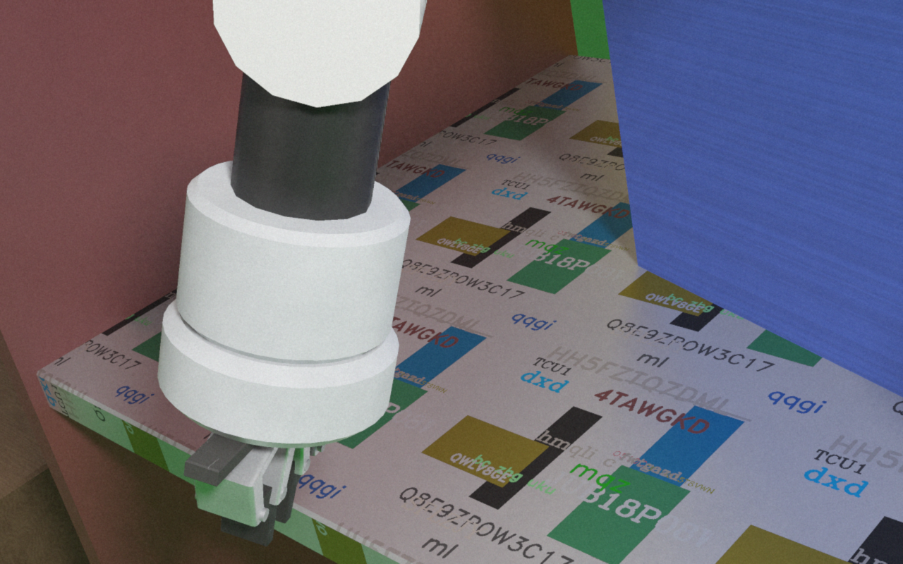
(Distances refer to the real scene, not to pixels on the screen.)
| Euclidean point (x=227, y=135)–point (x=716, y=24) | 39.4 cm. |
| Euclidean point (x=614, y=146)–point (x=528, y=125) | 9.5 cm. |
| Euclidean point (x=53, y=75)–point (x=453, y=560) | 41.4 cm. |
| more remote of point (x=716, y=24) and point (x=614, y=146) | Point (x=614, y=146). |
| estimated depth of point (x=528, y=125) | 103.2 cm. |
